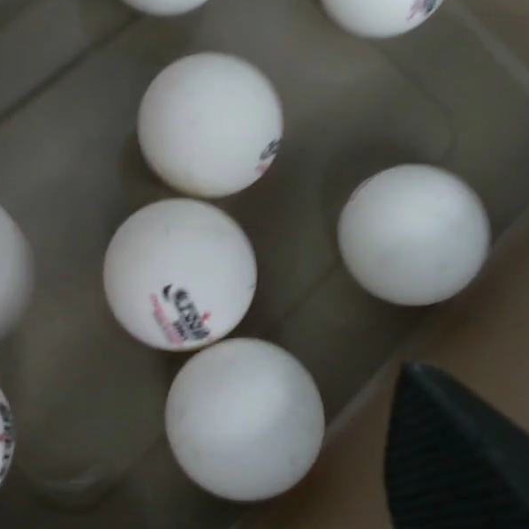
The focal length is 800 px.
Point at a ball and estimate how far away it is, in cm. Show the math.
Location: (412, 234)
Opposite edges: (338, 234), (489, 234)
Apparent span = 489 − 338 = 151 px
True span ≈ 4.1 cm
Depth = focal length × true span ÷ apparent span = 800 × 4.1 ÷ 151 = 21.7 cm
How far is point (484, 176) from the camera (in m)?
0.262
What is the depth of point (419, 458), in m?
0.103
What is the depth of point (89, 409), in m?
0.217
